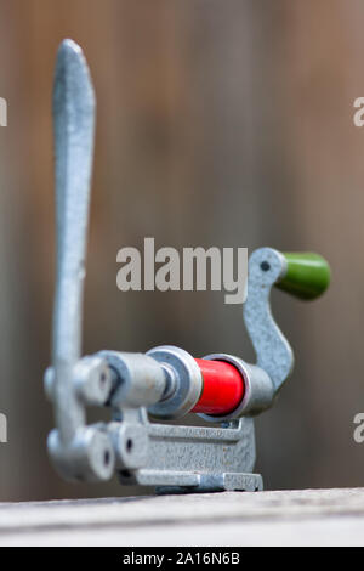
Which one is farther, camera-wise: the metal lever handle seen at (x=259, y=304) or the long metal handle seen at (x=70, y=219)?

The metal lever handle.

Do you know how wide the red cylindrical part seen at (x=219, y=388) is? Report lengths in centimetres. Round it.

2 centimetres.

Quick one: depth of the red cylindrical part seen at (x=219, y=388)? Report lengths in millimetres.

596 millimetres.

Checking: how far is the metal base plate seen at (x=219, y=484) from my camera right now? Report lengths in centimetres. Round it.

59 centimetres.

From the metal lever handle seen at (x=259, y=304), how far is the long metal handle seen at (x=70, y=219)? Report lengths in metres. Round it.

0.16 metres.

